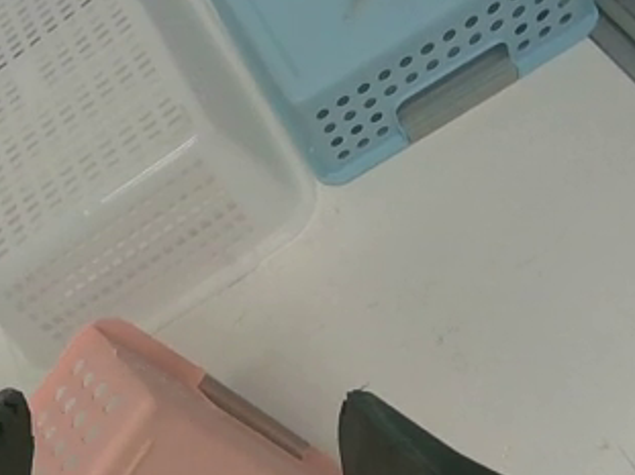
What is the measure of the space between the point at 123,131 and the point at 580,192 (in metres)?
0.284

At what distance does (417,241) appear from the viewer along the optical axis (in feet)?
1.733

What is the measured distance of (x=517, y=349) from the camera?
0.481 m

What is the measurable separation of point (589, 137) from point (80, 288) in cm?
33.7

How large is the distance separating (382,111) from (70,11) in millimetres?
238

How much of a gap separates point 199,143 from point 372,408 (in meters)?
0.378

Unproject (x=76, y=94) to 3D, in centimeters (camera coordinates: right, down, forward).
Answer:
(-16.4, -9.8, 53.5)

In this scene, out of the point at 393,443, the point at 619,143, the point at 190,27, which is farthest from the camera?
the point at 190,27

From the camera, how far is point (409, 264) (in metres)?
0.523

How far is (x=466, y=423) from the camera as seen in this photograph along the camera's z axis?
471mm

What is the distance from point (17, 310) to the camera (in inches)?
20.11

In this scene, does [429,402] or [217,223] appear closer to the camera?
[429,402]

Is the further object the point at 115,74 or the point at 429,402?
the point at 115,74

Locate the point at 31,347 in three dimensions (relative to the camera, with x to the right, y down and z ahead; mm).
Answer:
(-204, 78, 543)

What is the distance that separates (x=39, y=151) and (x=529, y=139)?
1.047 feet

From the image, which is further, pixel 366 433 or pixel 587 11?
pixel 587 11

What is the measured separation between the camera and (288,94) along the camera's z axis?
501 millimetres

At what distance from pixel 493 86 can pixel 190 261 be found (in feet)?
0.758

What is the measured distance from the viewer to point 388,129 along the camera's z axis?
0.550 m

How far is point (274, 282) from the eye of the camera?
54.4cm

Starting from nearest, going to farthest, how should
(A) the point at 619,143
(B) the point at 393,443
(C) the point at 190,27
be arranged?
(B) the point at 393,443
(A) the point at 619,143
(C) the point at 190,27

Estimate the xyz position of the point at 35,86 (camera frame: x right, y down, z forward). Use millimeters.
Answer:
(-200, -108, 552)

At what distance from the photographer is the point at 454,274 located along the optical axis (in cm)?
51.1
